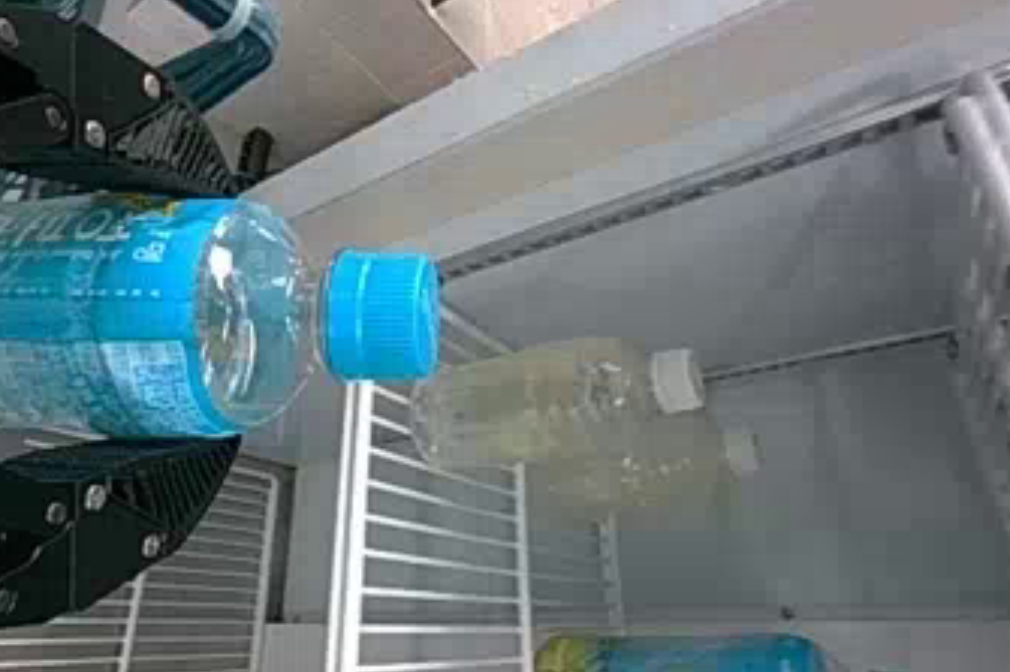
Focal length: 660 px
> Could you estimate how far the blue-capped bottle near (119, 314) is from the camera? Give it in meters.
About 0.140 m.
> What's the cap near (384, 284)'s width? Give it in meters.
About 0.028 m.
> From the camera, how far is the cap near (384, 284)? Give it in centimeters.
About 16.2 cm.
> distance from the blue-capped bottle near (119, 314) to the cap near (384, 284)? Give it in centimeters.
About 6.0 cm.
